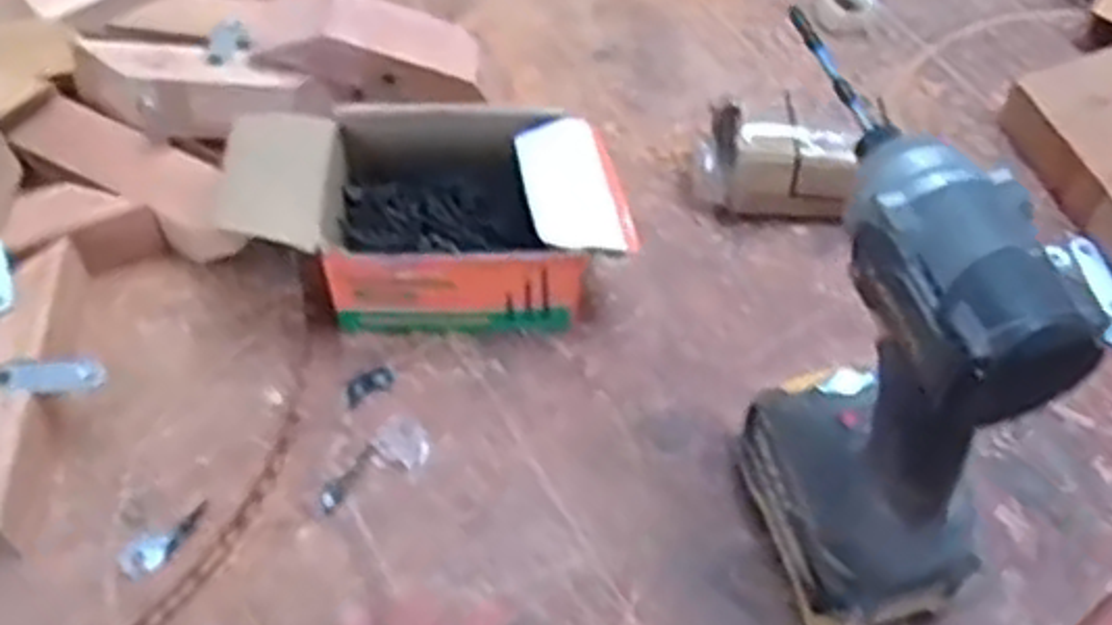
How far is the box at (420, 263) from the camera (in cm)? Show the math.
Endpoints: (214, 217), (632, 217)
Physical span ≈ 23.2 cm
Span in the image = 632 - 214 = 418 px
Focal length ≈ 1190 px
Depth = focal length * physical span / span in the image = 1190 * 23.2 / 418 = 66.0 cm
